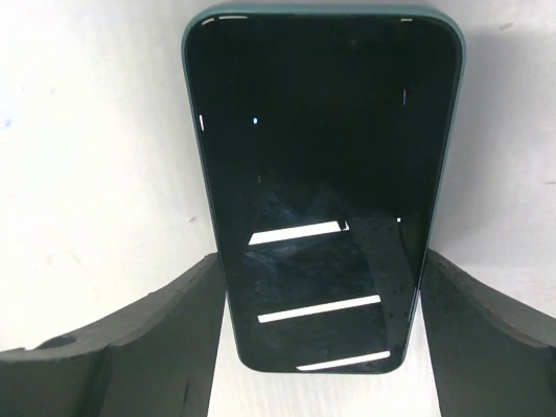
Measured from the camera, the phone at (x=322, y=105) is 109 mm away.
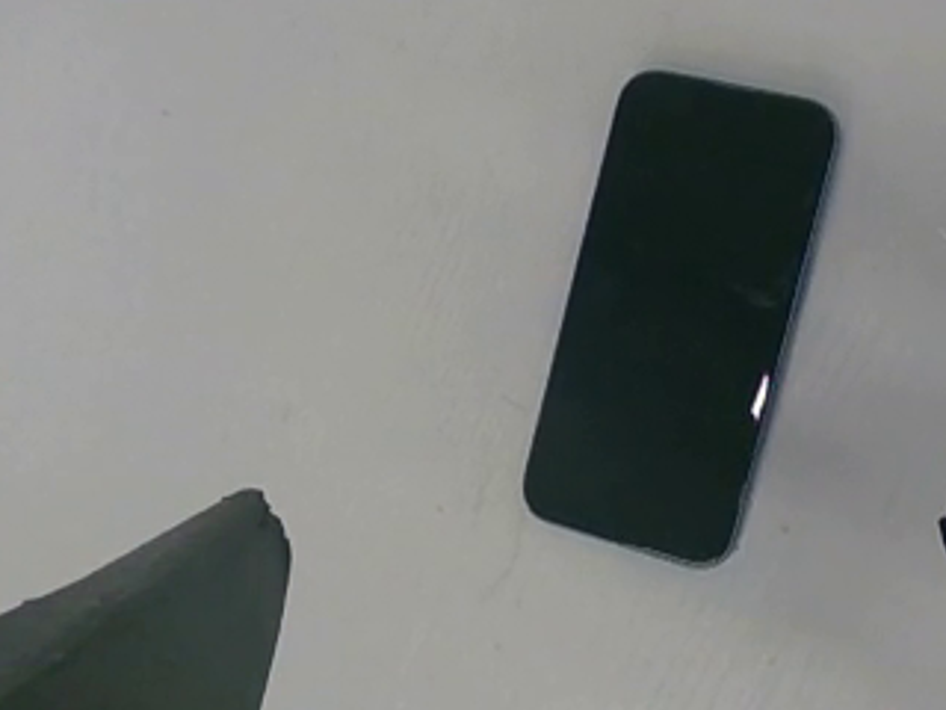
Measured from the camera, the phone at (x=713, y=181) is 354 mm away.
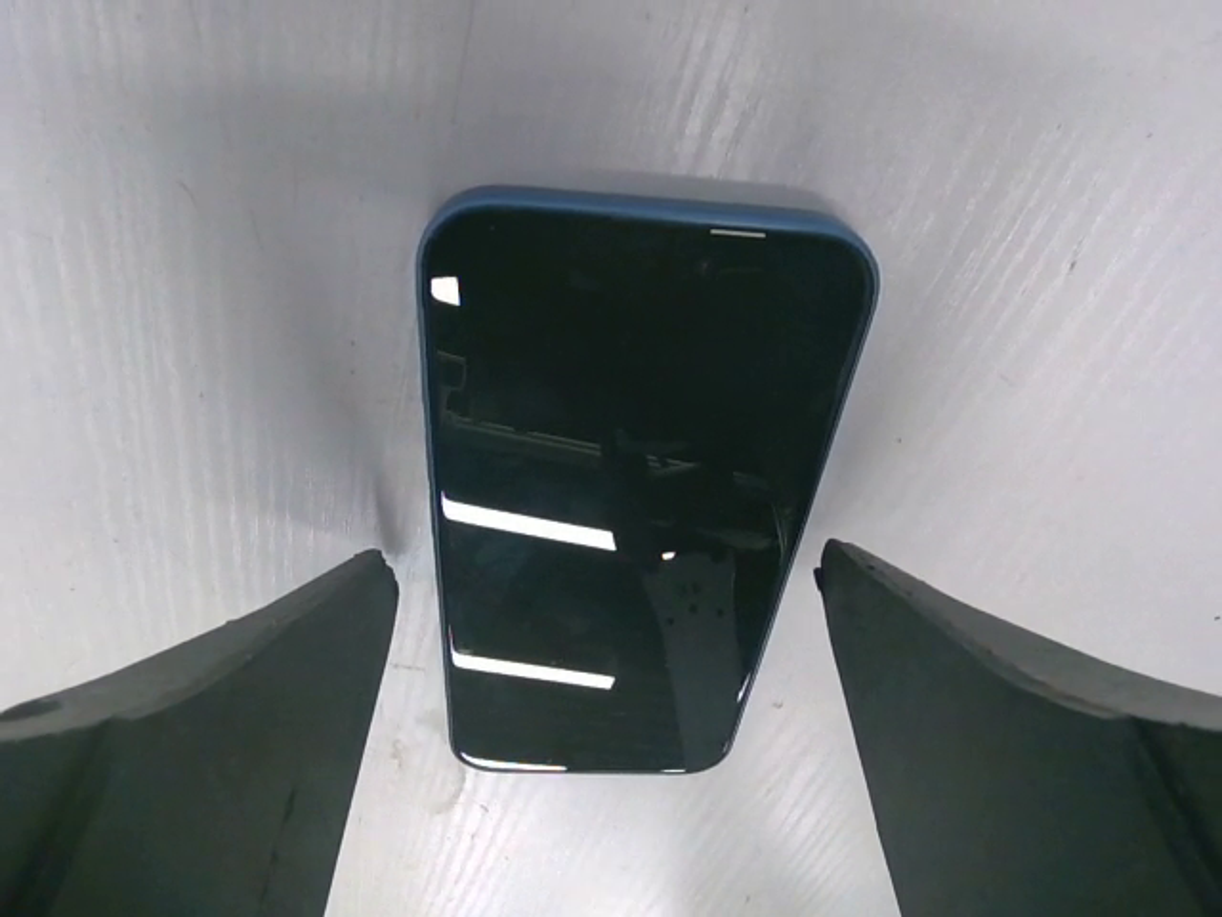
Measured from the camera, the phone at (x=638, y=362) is 121 mm away.
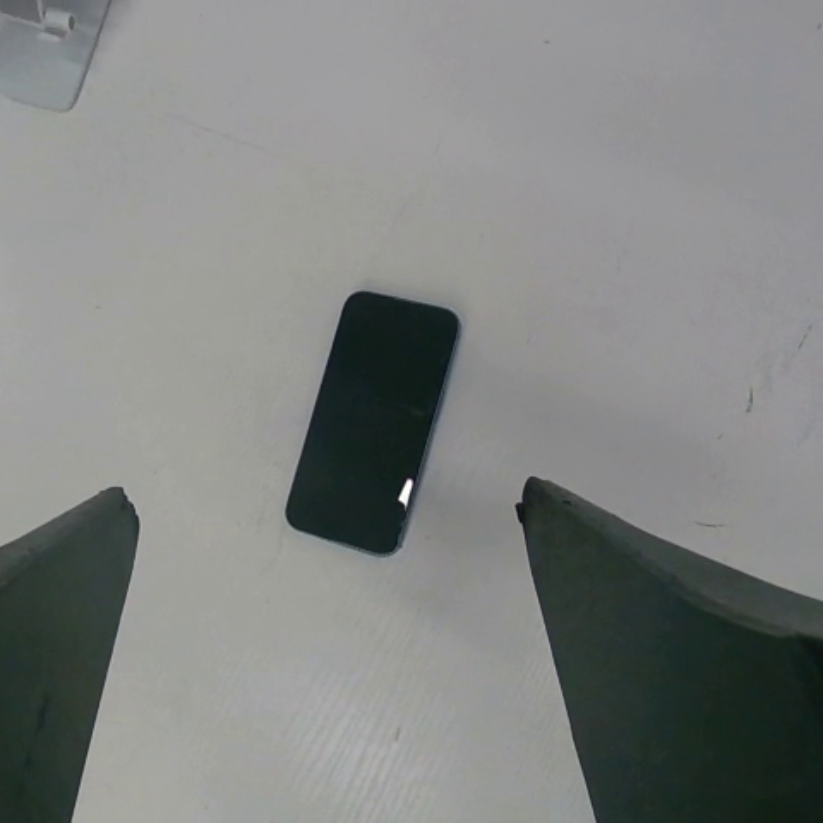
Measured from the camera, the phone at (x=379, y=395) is 386 mm away.
